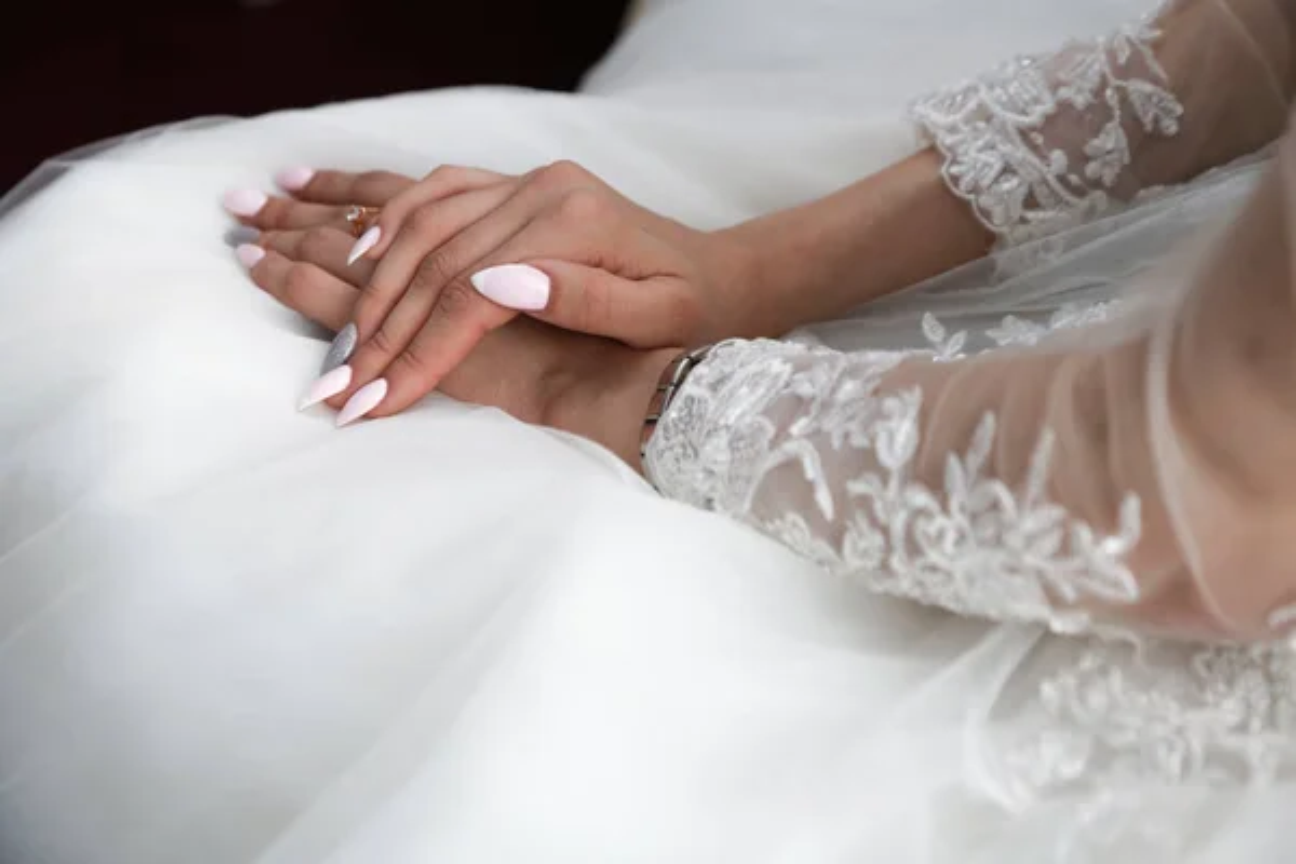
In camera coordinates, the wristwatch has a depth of 775 mm.
